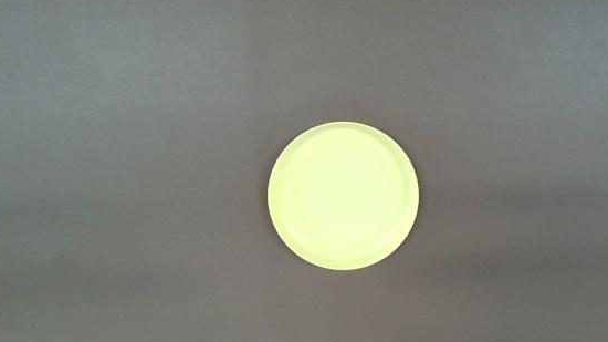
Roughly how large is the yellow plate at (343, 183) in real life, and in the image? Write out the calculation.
True size ≈ 18.6 cm
Edge pixels: (268, 195), (418, 195)
Size in the image = 418 - 268 = 150 px
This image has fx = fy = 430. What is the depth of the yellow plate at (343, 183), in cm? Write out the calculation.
Distance = focal length * true size / size in the image = 430 * 18.6 / 150 = 53.3 cm
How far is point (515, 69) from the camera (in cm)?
50.5
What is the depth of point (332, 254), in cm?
55.8
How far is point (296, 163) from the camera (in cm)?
52.7
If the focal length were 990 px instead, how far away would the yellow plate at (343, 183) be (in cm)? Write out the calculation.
Distance = focal length * true size / size in the image = 990 * 18.6 / 150 = 122.8 cm
